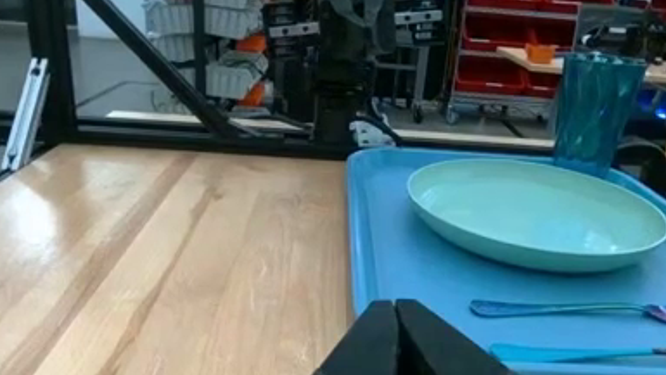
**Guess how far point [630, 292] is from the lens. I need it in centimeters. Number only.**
45.0

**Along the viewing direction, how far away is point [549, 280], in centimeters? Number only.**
46.4

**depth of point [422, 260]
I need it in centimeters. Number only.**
48.2

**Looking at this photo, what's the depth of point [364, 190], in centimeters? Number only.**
62.6

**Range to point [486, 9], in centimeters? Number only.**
372.6

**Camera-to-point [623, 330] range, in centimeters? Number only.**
40.1

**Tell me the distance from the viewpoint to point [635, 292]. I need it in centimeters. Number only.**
45.1

